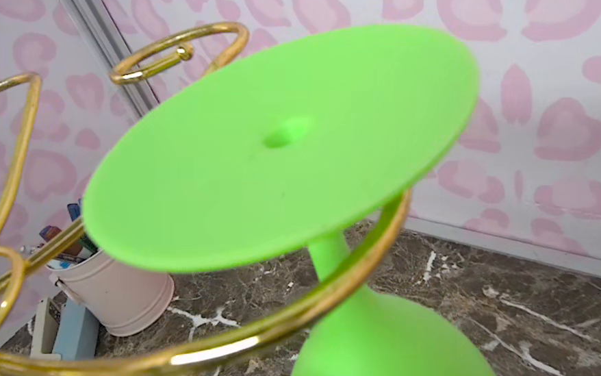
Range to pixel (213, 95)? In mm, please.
Maybe 104mm.

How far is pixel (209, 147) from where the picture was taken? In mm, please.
About 88mm from the camera.

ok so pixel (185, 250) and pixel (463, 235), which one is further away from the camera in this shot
Pixel (463, 235) is further away.

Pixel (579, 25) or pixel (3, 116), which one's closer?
Pixel (579, 25) is the nearer one.

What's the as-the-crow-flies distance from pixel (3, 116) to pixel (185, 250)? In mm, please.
Roughly 724mm.

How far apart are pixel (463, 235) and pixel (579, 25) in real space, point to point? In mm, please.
Straight line: 240mm.

